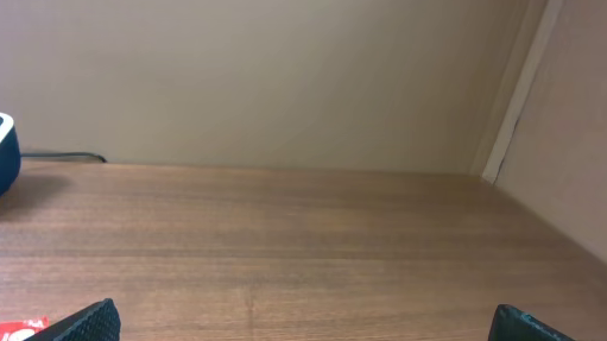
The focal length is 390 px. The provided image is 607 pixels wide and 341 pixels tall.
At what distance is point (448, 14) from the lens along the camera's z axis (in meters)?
0.605

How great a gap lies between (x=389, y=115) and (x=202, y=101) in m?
0.306

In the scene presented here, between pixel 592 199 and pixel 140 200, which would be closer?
pixel 140 200

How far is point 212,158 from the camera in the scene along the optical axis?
62.0cm

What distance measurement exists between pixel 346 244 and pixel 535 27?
0.504m

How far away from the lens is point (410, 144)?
2.258 feet

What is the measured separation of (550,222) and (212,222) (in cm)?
52.3

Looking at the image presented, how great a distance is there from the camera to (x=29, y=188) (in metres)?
0.485

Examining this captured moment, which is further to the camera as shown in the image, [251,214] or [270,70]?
[270,70]

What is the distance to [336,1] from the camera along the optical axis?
1.837 feet

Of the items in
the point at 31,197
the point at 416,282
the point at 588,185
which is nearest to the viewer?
the point at 416,282

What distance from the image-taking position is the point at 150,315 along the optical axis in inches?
12.79

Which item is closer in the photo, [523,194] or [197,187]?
[197,187]

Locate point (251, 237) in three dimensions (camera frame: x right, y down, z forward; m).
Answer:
(-0.062, 0.079, 0.454)

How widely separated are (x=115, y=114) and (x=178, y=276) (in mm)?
302

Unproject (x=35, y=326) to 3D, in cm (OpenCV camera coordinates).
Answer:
(-20.8, 12.0, 29.2)

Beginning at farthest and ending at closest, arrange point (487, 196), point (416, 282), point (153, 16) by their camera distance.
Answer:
point (487, 196) → point (153, 16) → point (416, 282)

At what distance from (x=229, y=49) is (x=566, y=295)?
0.529 m

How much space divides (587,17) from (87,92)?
74.2 centimetres

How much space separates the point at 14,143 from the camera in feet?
1.529

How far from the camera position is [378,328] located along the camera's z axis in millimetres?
347

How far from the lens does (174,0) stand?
1.690ft

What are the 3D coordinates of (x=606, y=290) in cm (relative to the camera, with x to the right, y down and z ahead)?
(36.3, 14.4, 45.3)
